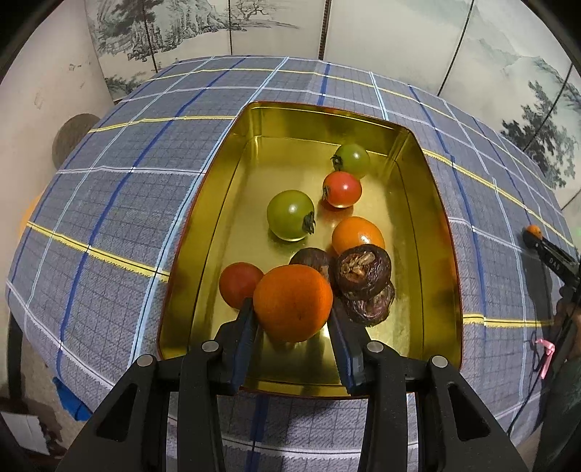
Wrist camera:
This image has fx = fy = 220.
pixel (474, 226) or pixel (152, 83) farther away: pixel (152, 83)
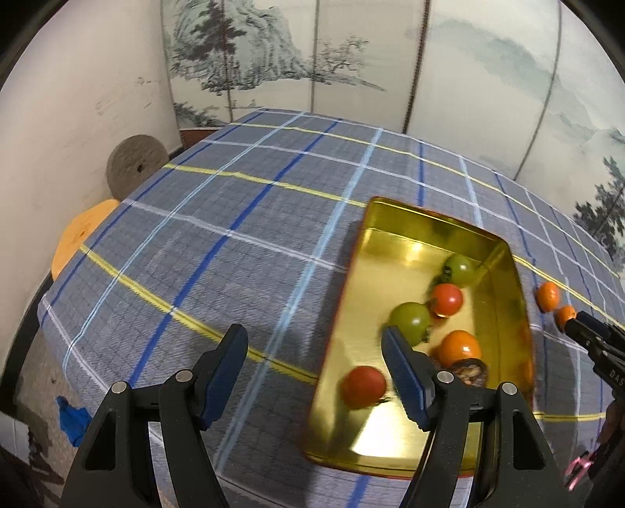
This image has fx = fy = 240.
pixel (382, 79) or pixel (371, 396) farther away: pixel (382, 79)
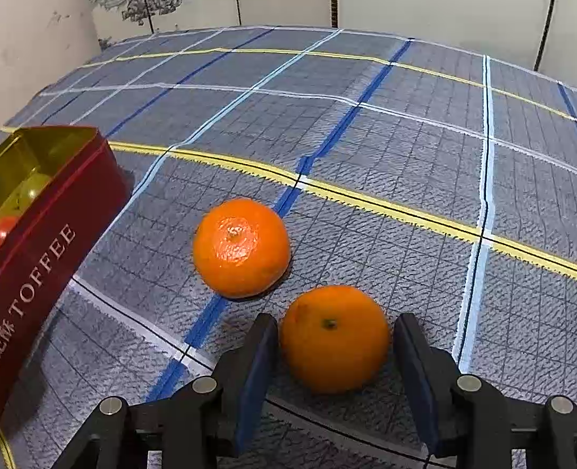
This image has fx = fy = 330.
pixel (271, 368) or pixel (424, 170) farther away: pixel (424, 170)
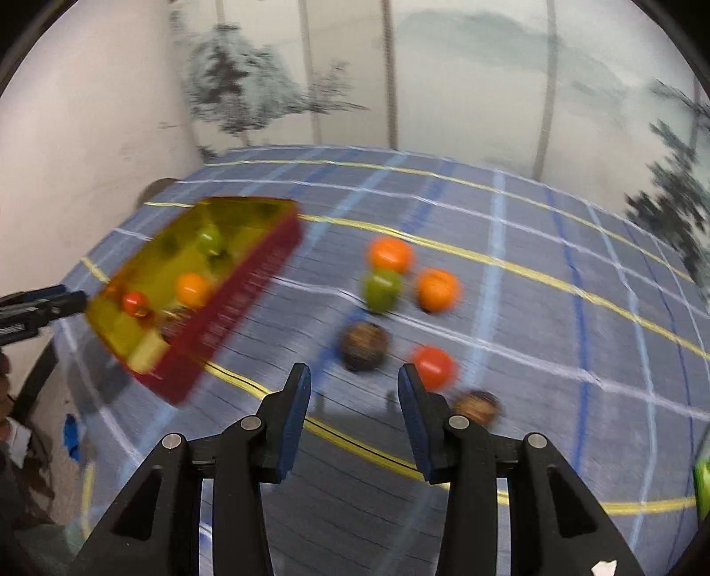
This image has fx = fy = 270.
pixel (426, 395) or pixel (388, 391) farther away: pixel (388, 391)
